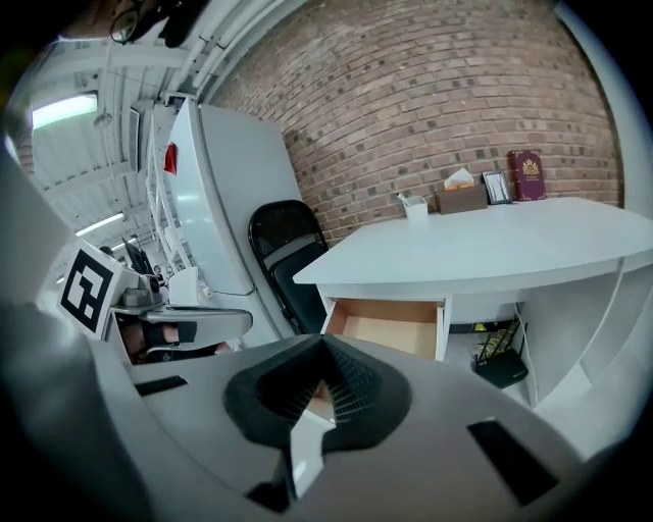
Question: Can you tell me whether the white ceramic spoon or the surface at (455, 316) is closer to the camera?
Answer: not visible

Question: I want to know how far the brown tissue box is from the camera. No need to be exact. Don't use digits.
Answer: forty-seven centimetres

